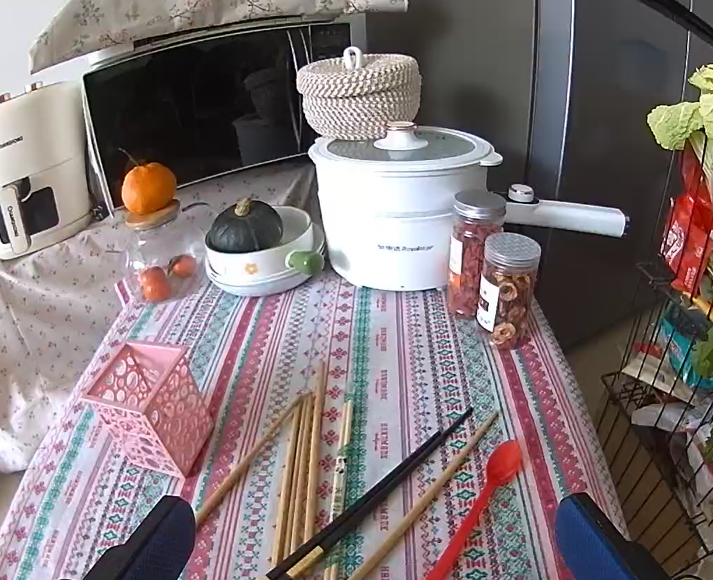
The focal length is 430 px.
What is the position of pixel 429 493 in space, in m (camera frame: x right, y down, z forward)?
(0.058, 0.158, 0.307)

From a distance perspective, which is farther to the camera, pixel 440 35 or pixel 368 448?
pixel 440 35

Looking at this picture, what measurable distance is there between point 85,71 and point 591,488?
0.821m

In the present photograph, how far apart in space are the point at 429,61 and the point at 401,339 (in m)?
0.602

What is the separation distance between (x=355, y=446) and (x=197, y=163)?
0.537 m

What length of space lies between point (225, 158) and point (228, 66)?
16.2 cm

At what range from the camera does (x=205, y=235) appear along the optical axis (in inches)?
24.26

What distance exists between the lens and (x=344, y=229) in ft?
1.730

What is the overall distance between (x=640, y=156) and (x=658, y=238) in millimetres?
279

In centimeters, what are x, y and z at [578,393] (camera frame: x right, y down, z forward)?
(23.1, 9.9, 39.5)

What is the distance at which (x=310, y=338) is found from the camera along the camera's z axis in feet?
1.619

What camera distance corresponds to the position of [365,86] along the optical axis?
489mm

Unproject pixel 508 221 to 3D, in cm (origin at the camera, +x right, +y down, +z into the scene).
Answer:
(20.0, -9.8, 55.1)

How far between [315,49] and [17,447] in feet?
2.975

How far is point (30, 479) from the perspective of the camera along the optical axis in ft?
1.085

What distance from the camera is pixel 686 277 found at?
0.358 meters

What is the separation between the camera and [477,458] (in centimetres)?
33.8

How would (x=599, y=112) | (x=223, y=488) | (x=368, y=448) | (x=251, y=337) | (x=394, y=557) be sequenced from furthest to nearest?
1. (x=599, y=112)
2. (x=251, y=337)
3. (x=368, y=448)
4. (x=223, y=488)
5. (x=394, y=557)

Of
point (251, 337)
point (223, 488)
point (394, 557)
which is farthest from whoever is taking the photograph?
point (251, 337)

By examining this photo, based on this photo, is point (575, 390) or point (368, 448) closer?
point (368, 448)

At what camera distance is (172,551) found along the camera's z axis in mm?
83

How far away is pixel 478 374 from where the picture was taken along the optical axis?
1.397ft
